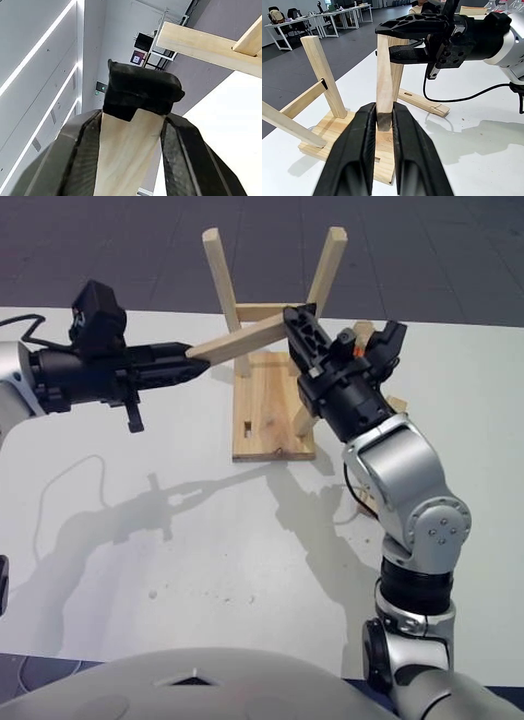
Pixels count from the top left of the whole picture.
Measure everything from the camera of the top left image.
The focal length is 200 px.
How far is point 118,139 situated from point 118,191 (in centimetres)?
3.6

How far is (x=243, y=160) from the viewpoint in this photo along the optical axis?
35.2 centimetres

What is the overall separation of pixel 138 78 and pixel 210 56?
0.587 ft

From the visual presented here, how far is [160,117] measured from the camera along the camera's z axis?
0.094m

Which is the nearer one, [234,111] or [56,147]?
[56,147]

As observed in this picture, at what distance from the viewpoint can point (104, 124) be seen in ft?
0.315

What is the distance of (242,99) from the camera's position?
0.426 meters

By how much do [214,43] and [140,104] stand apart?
0.187m

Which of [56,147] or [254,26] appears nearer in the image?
[56,147]

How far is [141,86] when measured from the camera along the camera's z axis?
88 mm

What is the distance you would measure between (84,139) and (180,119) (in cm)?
4.4

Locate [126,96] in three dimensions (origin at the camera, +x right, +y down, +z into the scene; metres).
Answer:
(-0.002, -0.001, 0.090)

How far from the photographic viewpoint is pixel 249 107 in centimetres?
39.1

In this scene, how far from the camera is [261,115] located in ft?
1.153

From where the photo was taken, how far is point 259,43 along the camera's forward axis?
0.713ft

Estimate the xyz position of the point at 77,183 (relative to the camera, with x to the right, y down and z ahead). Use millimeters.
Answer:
(-17, 28, 64)

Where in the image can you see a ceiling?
(3, 30)

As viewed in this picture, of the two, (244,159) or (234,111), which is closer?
(244,159)
